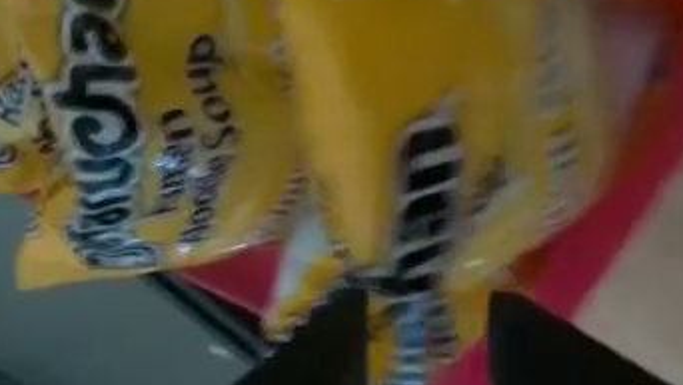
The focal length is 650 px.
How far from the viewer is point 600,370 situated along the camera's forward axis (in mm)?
71

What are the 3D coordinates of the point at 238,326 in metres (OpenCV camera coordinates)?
(-0.044, 0.057, 0.279)

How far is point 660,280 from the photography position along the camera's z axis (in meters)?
0.19

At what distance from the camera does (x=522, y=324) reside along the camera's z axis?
0.09m

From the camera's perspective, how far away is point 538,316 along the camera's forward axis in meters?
0.09

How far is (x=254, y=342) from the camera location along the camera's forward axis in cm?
27.9

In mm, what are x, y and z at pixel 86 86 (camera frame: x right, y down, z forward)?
(-44, -18, 114)

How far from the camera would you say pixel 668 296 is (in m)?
0.20

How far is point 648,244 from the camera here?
7.46 inches

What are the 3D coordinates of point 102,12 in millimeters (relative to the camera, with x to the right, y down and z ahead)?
(-40, -30, 111)

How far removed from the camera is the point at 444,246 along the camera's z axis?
100 millimetres

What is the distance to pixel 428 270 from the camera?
0.10 meters
